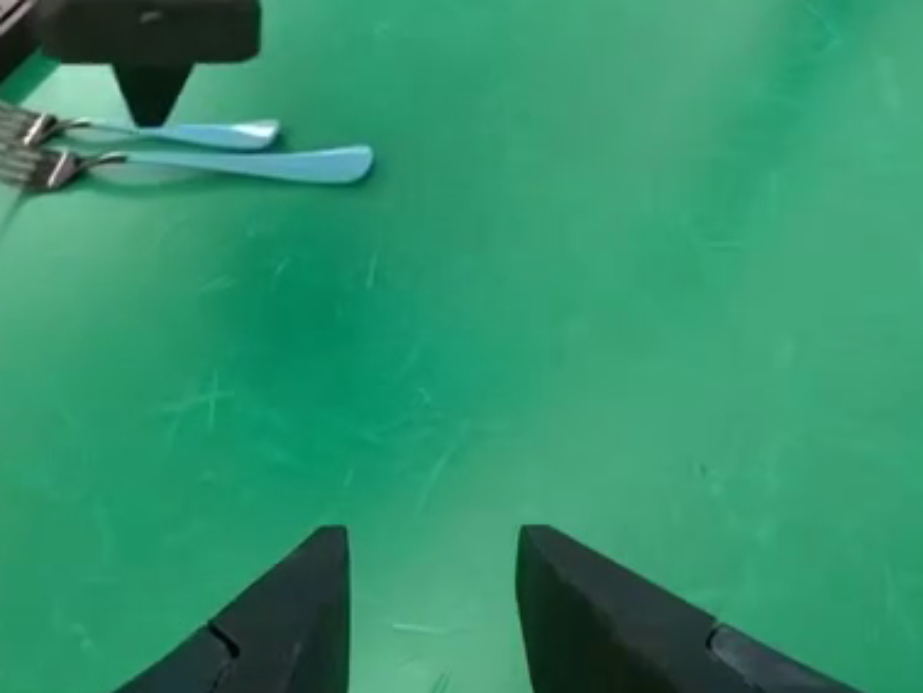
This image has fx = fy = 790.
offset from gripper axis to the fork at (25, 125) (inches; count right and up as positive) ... -7.1, +2.4
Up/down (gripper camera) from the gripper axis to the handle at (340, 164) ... up
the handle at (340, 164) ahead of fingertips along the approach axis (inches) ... 9.8
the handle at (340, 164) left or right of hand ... left
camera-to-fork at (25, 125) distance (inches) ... 15.4
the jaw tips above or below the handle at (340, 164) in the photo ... below
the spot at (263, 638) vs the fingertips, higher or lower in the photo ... lower
